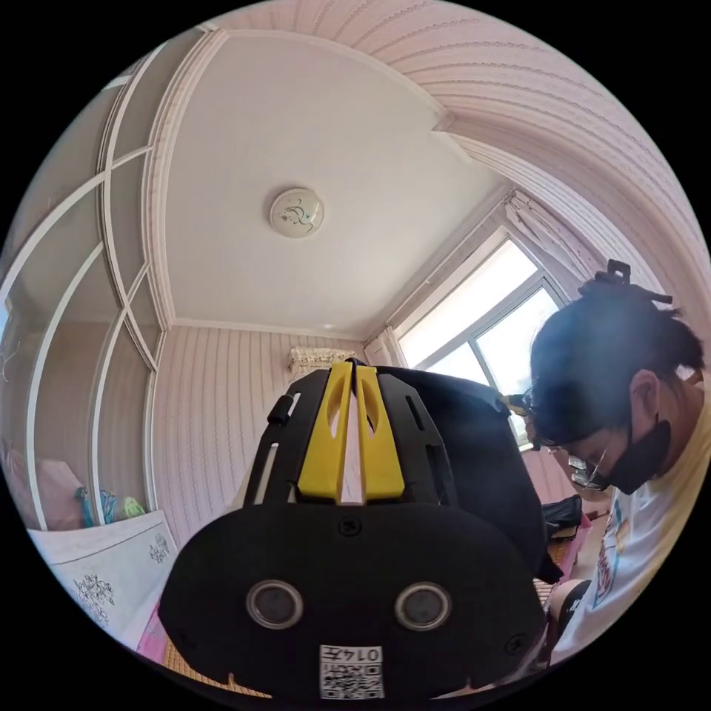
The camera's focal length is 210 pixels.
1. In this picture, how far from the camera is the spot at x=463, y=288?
Its depth is about 226cm.
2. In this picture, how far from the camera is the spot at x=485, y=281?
Its depth is about 205cm.
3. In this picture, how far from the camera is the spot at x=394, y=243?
Its depth is about 186cm.
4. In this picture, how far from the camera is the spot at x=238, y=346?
Its depth is about 225cm.
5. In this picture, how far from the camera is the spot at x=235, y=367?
Its depth is about 211cm.
